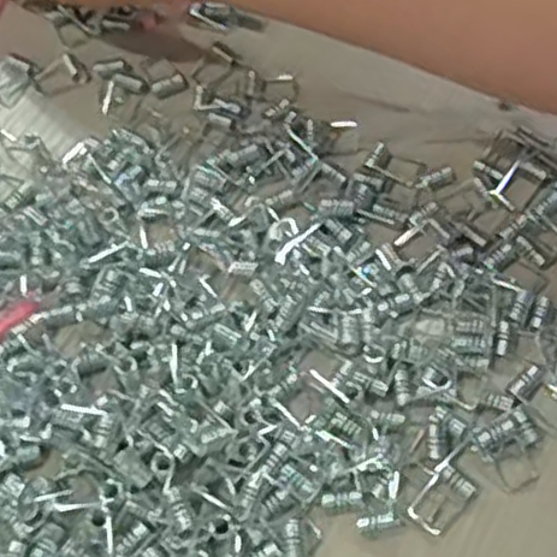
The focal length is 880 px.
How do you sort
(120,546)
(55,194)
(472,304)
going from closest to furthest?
(120,546) → (472,304) → (55,194)

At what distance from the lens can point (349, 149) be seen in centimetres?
36.2

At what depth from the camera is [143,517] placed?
29.1 centimetres

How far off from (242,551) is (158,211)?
137 mm

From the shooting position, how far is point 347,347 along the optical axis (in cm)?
31.5

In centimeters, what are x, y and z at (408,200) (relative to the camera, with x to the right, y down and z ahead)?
(5.1, -3.1, 34.5)

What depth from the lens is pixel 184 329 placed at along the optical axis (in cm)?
32.2

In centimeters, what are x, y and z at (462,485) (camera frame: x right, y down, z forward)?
(6.1, 6.8, 28.9)

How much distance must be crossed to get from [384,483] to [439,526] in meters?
0.022

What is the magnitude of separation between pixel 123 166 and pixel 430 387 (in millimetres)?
153

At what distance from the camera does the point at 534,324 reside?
0.313 meters

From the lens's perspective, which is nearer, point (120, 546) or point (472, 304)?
point (120, 546)

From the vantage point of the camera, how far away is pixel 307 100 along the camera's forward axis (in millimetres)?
384

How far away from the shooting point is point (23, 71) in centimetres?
39.7

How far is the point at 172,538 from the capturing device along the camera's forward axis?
28.8cm

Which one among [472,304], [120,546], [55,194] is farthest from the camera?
[55,194]

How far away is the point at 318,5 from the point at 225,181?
3.12 inches

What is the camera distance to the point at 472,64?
0.296 meters

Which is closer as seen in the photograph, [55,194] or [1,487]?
[1,487]

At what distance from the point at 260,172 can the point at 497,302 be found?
0.352 feet

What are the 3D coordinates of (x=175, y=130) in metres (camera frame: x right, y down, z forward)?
(-0.043, -0.062, 0.373)

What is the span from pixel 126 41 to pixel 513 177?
0.185 metres
